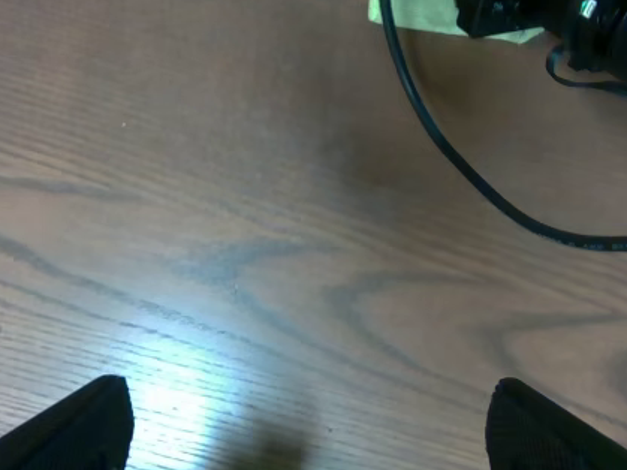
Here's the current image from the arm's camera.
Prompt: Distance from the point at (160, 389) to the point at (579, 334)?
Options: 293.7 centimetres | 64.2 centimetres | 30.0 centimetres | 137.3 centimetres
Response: 30.0 centimetres

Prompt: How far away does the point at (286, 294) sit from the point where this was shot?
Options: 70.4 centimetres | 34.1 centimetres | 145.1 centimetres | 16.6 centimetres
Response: 34.1 centimetres

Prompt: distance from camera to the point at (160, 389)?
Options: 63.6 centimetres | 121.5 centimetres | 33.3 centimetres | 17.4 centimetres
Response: 33.3 centimetres

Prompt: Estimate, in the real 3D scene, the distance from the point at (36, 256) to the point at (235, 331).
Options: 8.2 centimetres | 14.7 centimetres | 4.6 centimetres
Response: 14.7 centimetres

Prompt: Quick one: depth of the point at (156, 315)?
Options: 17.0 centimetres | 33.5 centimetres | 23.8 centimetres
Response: 33.5 centimetres

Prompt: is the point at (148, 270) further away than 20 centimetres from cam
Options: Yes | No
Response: Yes

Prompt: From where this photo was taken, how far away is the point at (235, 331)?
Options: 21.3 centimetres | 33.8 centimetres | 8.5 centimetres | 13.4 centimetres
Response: 33.8 centimetres

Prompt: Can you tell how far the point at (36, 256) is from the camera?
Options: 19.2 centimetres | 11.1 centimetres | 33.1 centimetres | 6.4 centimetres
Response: 33.1 centimetres

